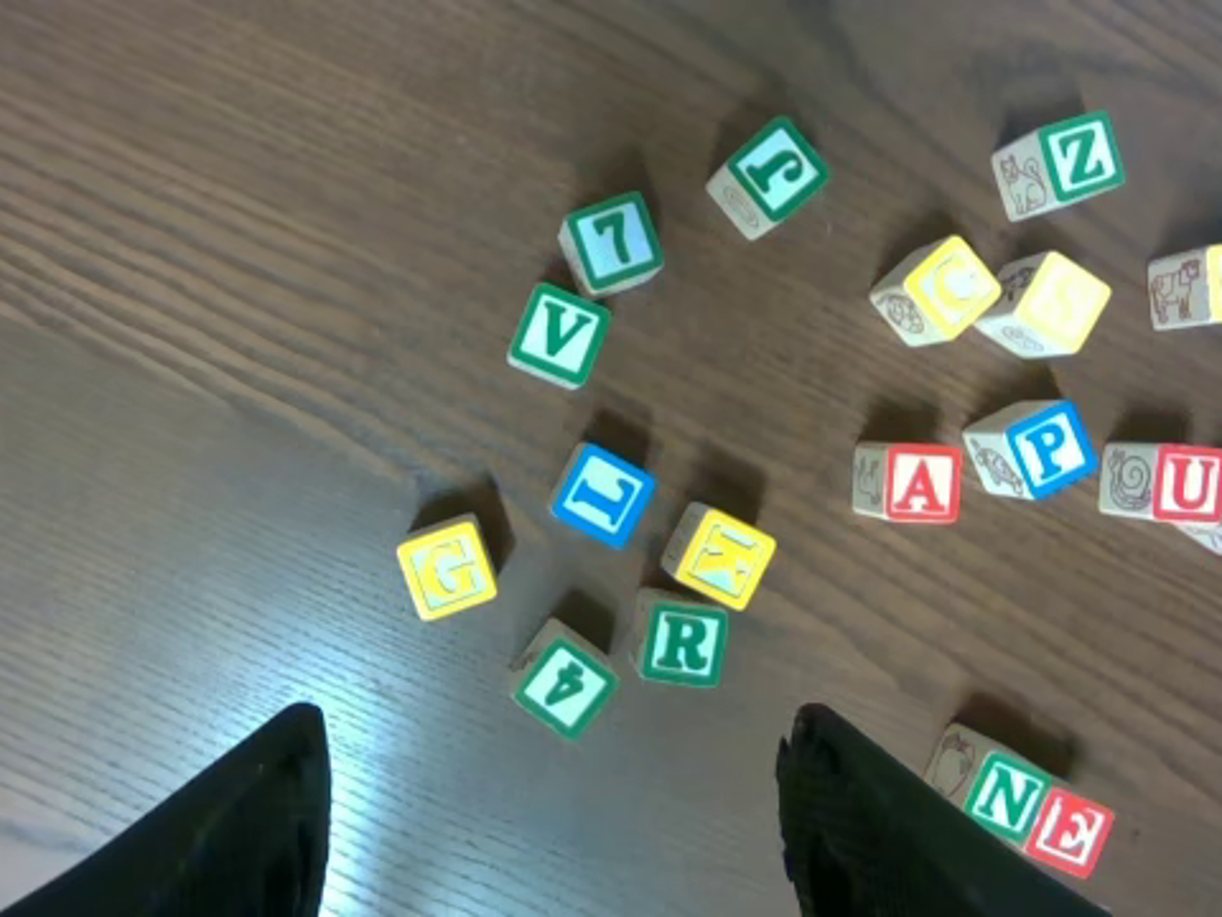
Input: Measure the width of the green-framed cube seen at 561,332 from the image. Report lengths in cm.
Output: Approx. 3.0 cm.
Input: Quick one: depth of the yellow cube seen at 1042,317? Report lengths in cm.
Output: Approx. 31.5 cm.
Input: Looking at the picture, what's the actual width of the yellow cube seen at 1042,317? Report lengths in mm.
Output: Approx. 37 mm.
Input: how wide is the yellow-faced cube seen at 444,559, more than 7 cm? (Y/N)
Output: N.
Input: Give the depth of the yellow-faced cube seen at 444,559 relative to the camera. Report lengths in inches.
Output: Approx. 12.0 in.
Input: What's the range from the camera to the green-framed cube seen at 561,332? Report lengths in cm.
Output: Approx. 30.4 cm.
